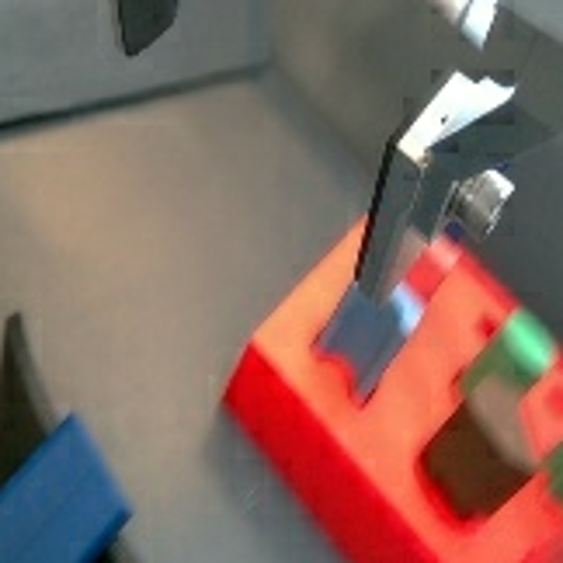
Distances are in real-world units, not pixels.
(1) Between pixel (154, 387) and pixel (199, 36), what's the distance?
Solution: 30.8 cm.
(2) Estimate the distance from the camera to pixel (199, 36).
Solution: 53.0 cm.
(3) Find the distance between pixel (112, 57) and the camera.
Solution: 44.8 cm.
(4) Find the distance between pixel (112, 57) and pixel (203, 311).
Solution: 19.6 cm.
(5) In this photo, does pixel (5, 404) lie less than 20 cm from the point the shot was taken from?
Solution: No.
